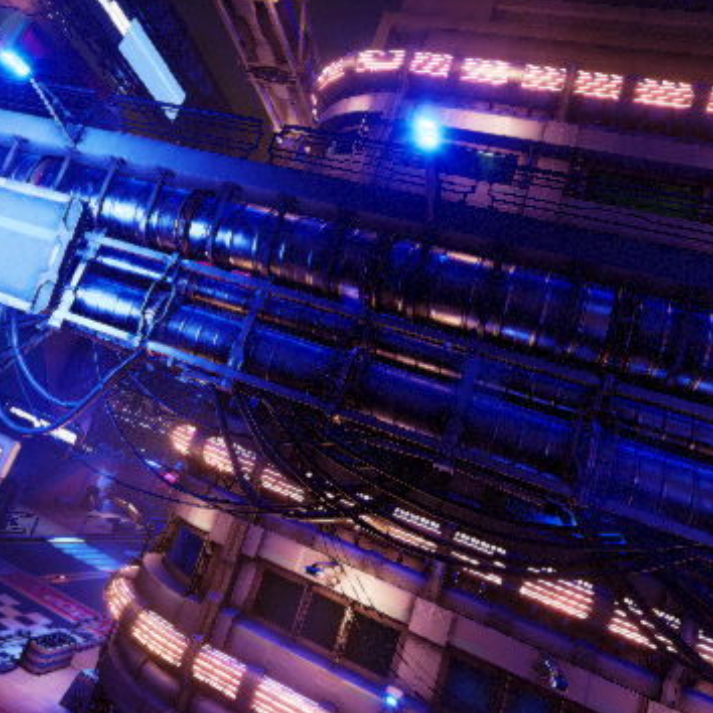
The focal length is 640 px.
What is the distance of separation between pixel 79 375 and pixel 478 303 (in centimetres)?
2871

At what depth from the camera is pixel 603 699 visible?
1607 centimetres

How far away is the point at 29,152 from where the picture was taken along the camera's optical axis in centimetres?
1732

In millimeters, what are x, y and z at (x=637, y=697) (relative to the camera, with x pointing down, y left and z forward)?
(7014, -5814, 16001)

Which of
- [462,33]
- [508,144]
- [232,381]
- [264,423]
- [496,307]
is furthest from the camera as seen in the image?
[462,33]

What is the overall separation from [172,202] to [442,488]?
10.2 m

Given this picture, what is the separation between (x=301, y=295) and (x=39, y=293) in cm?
655

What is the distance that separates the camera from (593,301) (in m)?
13.4

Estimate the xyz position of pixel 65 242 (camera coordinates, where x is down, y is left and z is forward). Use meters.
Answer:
(-2.83, 7.21, 14.96)

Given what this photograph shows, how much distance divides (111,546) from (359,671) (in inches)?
1379

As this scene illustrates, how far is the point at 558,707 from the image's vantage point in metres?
16.6

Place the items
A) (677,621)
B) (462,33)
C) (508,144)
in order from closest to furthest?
(677,621), (508,144), (462,33)

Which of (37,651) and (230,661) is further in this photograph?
(37,651)

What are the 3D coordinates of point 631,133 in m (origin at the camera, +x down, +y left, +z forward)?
(-6.71, -8.04, 19.29)

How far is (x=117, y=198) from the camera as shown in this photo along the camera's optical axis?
15.8 m

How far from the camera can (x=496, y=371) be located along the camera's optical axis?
14.8m

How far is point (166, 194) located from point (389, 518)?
30.5 feet

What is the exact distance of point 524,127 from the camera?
1956 cm

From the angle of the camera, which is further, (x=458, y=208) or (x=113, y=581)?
(x=113, y=581)

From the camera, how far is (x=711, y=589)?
16723 millimetres

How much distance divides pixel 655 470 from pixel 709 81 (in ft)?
47.2

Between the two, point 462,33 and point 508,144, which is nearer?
point 508,144

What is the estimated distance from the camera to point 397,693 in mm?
14330
